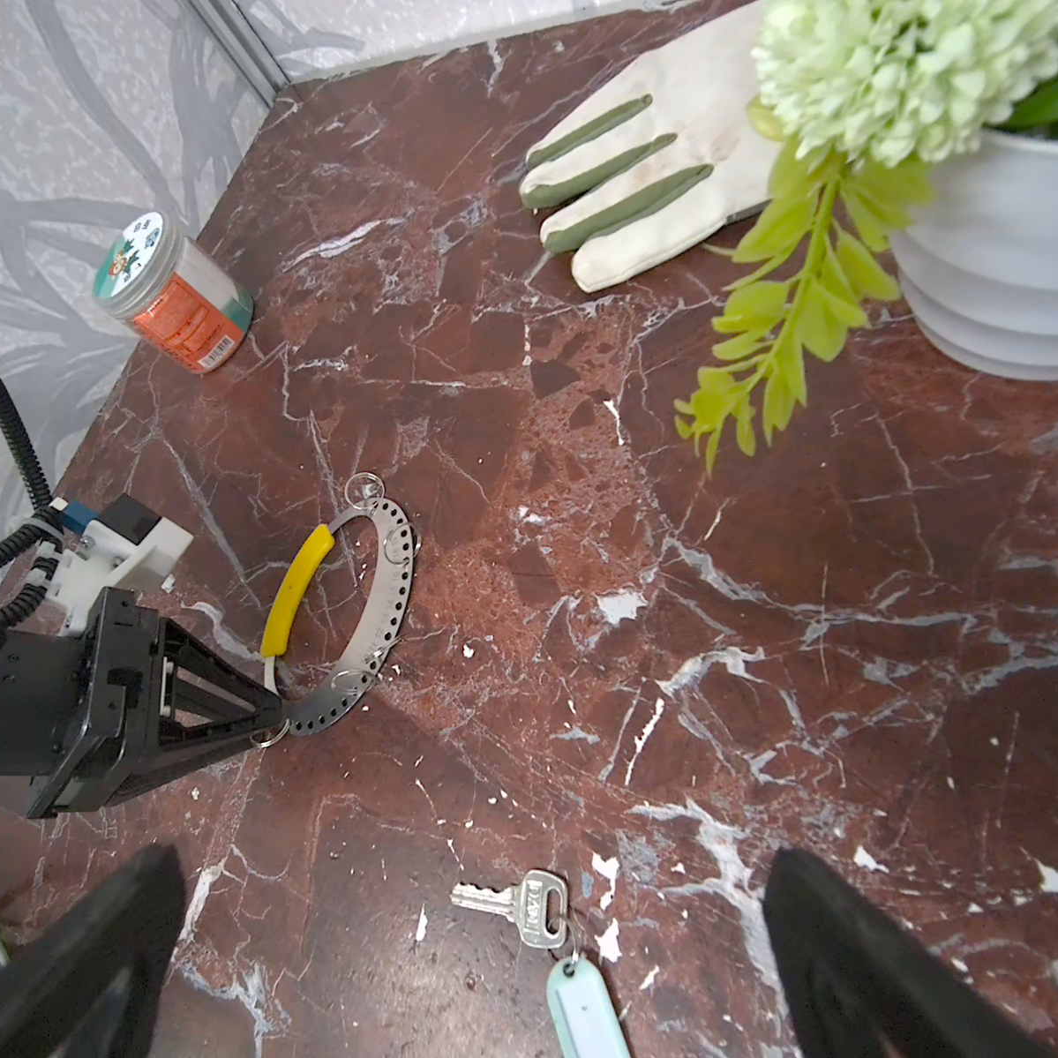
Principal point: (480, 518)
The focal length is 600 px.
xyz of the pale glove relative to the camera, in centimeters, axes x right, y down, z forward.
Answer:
11.1, -19.4, 32.7
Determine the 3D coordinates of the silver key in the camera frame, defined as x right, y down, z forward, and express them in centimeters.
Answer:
2.2, 14.2, 24.6
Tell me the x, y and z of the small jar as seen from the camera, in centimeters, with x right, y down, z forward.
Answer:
-22.4, -17.2, 44.0
